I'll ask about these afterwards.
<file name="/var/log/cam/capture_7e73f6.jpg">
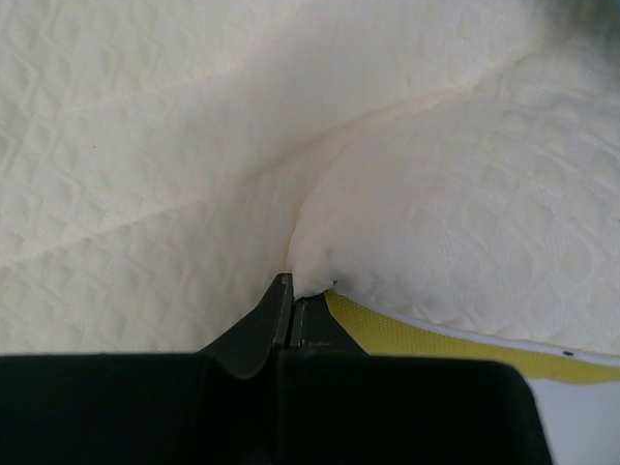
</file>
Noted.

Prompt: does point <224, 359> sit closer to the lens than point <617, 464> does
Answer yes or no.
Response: yes

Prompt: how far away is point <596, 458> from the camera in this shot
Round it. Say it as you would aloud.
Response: thirty-six centimetres

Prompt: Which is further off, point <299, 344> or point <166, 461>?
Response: point <299, 344>

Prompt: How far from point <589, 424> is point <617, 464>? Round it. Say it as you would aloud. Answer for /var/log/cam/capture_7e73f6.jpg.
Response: five centimetres

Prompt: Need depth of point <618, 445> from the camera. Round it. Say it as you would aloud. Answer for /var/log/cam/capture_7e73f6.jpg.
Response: thirty-seven centimetres

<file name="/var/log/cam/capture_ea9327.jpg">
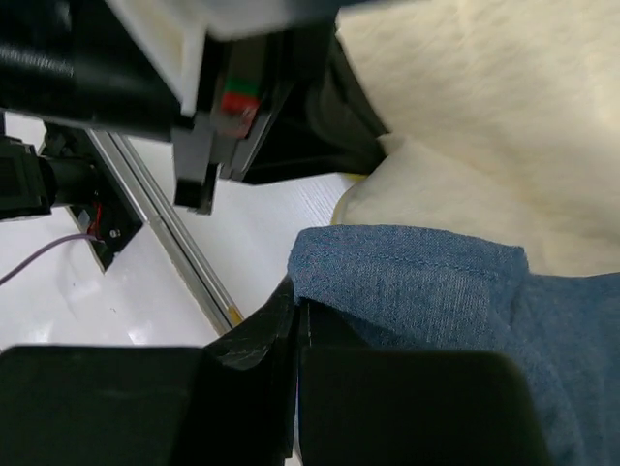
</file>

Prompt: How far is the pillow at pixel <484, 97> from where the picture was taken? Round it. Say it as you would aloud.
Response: twenty-two centimetres

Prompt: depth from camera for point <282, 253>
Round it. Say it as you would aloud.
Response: forty centimetres

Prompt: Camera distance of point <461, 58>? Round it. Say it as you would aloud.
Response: twenty-three centimetres

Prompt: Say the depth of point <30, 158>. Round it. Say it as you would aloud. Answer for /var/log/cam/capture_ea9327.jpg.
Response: forty centimetres

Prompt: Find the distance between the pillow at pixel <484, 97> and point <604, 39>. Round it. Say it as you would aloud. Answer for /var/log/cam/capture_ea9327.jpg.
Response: six centimetres

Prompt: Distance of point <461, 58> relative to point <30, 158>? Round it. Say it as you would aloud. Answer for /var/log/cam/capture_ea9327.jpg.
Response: forty-three centimetres

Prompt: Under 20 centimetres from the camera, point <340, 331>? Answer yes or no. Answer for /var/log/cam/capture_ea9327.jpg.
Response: yes

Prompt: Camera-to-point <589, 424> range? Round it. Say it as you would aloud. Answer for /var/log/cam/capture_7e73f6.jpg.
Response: thirty-six centimetres

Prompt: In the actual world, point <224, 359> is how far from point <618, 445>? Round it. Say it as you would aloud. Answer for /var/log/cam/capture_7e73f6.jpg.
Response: forty-five centimetres

